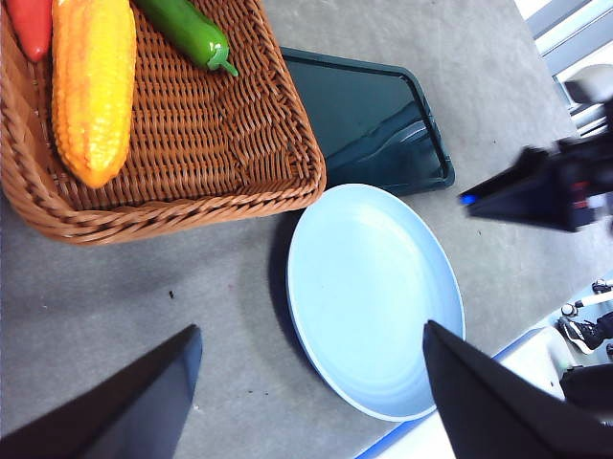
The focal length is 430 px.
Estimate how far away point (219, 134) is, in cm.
33.8
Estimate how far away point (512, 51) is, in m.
0.836
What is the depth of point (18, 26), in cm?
25.4
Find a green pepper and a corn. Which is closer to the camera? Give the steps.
Green pepper: at (187, 32), depth: about 31.9 cm
Corn: at (92, 80), depth: about 24.2 cm
Comparison: 24.2 < 31.9
Answer: corn
